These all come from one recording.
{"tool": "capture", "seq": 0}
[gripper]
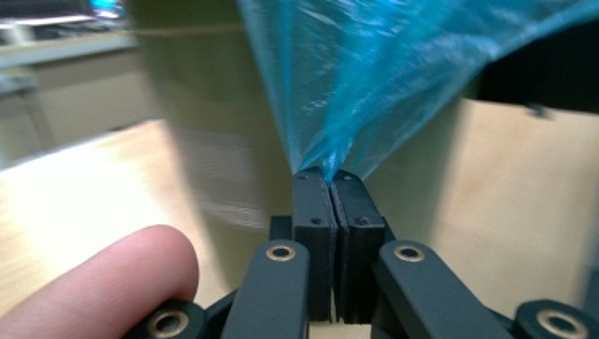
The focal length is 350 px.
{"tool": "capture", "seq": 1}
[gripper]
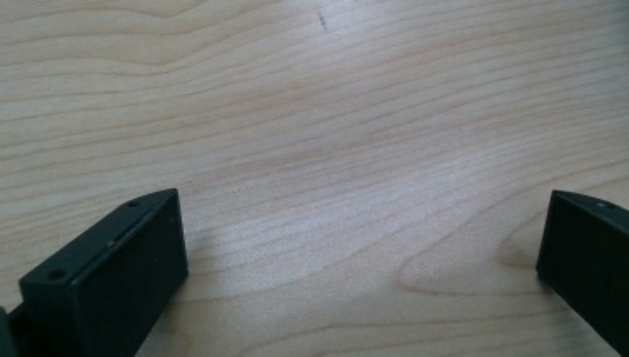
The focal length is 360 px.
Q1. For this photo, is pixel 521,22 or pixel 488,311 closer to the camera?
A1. pixel 488,311

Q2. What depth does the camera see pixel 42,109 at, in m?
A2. 0.128 m

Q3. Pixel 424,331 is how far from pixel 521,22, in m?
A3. 0.123 m

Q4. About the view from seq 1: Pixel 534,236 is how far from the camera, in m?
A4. 0.101 m

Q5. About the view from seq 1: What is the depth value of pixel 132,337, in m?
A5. 0.070 m

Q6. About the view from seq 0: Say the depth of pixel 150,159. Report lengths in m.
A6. 0.458 m

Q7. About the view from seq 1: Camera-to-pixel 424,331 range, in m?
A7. 0.092 m

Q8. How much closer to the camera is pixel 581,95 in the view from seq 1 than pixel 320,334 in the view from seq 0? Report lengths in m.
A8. 0.082 m

